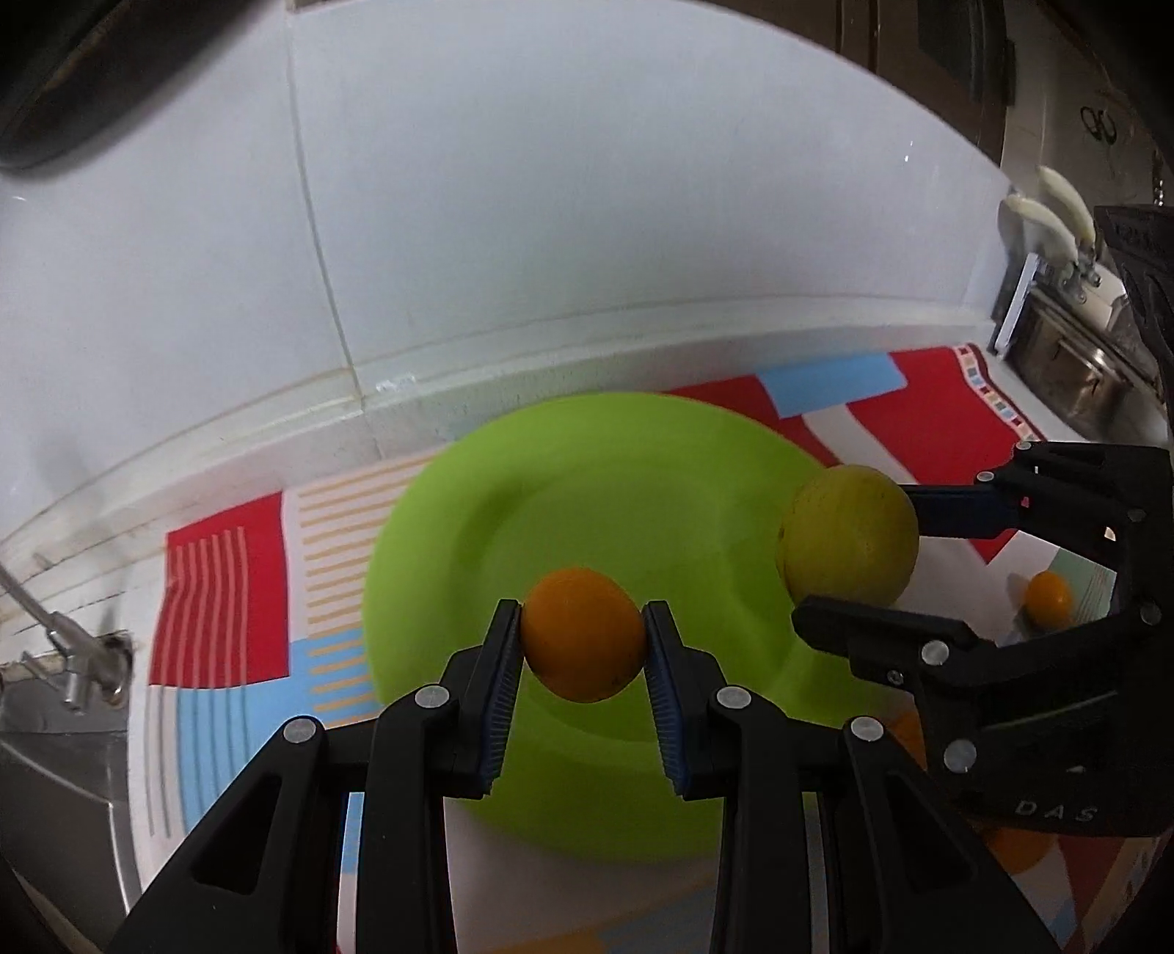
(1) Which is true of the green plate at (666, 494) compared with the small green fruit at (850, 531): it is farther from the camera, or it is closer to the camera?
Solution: farther
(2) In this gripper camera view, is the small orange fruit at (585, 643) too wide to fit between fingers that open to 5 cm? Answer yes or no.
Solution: no
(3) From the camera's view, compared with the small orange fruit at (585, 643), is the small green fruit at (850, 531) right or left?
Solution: right
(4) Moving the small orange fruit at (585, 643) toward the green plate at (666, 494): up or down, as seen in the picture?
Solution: up
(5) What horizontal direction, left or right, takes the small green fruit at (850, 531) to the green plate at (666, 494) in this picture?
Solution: left
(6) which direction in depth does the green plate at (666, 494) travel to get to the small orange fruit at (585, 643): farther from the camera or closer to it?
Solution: closer
